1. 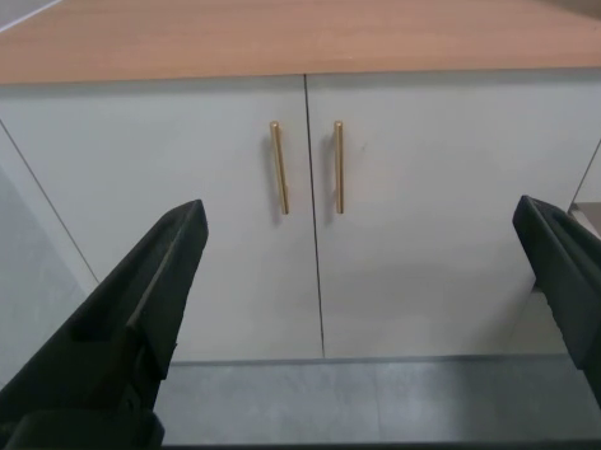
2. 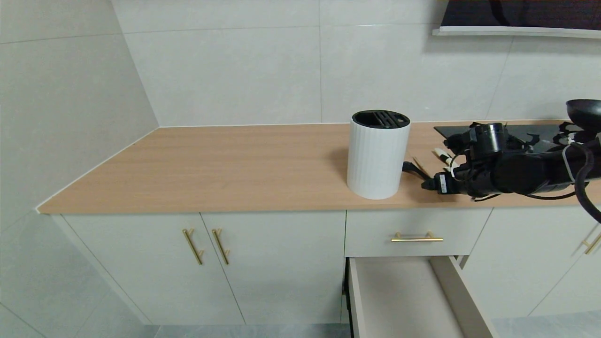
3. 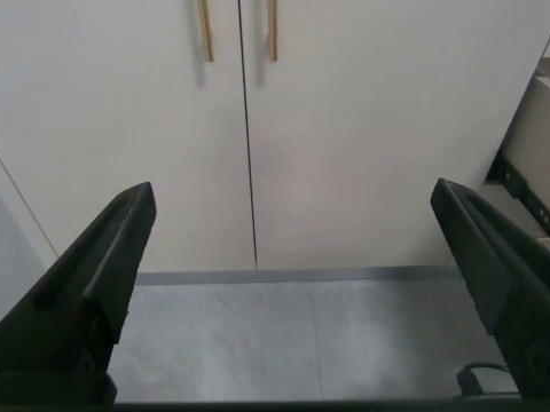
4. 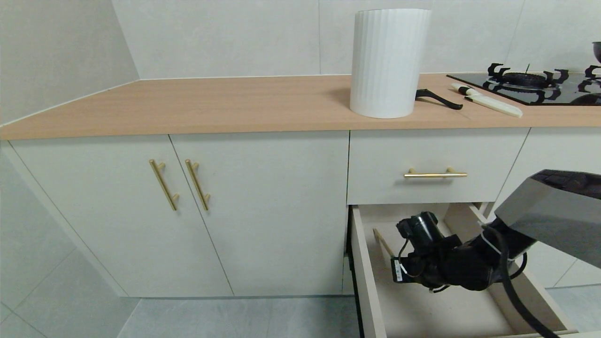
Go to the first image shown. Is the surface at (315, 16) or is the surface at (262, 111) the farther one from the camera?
The surface at (315, 16)
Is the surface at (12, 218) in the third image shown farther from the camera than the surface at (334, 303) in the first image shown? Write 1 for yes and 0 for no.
0
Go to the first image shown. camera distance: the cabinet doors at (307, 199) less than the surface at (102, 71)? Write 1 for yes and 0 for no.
0
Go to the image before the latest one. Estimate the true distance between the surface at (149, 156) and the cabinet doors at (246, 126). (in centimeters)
15.9 centimeters
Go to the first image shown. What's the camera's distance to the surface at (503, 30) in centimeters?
52.6 centimeters
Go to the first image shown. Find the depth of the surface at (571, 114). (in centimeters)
50.8 centimeters
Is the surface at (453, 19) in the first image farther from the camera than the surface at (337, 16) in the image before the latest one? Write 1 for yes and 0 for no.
1
